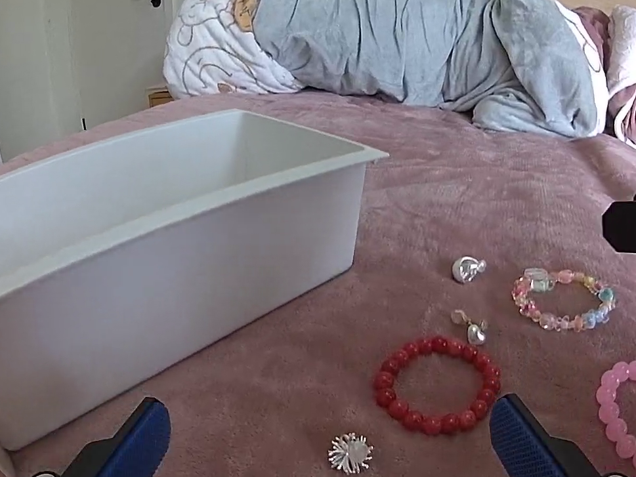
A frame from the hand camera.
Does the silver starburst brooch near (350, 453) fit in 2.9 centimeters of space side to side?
yes
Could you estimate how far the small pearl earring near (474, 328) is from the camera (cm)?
23.4
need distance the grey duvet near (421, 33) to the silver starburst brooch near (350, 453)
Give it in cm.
91.2
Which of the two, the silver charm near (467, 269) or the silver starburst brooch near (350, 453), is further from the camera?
silver charm
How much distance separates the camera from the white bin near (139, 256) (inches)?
6.6
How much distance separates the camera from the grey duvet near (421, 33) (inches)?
30.3
